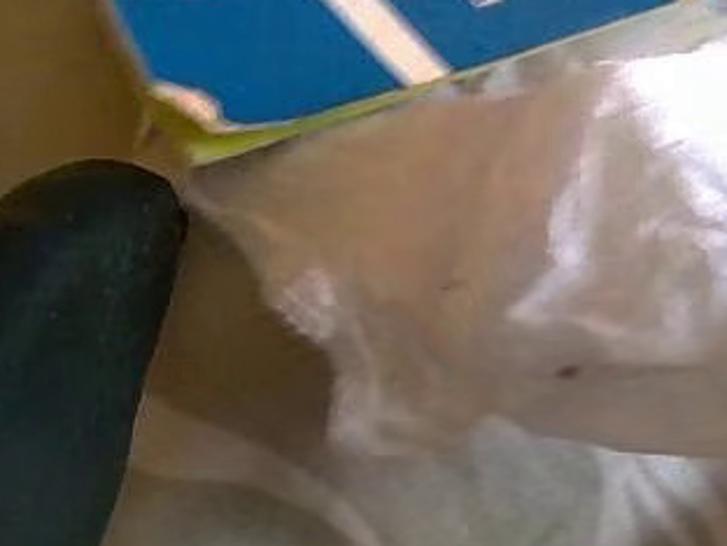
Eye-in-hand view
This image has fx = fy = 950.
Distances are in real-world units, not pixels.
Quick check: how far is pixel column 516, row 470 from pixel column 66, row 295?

Pixel column 516, row 470 and pixel column 66, row 295 sit about 6.1 centimeters from each other.

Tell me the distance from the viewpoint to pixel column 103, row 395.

Relative to the camera, pixel column 103, row 395 sits at a depth of 8.3 centimeters.

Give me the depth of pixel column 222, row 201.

Looking through the camera, pixel column 222, row 201 is about 9.9 centimeters away.

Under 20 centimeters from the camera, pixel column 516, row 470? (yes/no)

yes

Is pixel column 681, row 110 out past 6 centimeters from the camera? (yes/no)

yes

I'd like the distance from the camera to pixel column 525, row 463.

From where the picture was taken, pixel column 525, row 463 is about 11.3 centimeters away.

